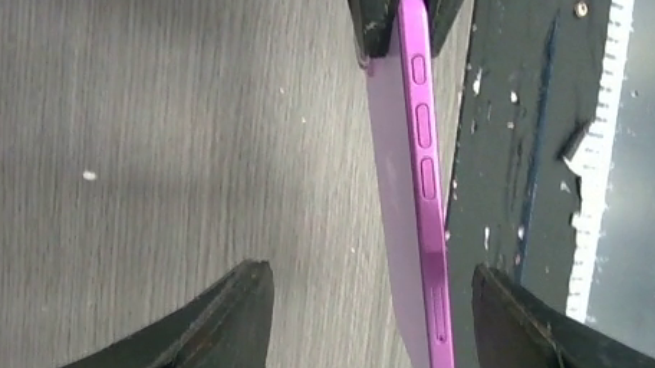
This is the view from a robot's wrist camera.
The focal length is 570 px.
How far is the fingertip position from the pink phone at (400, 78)? Answer in a sentence. The pink phone is located 51 millimetres from the end effector's fingertips.
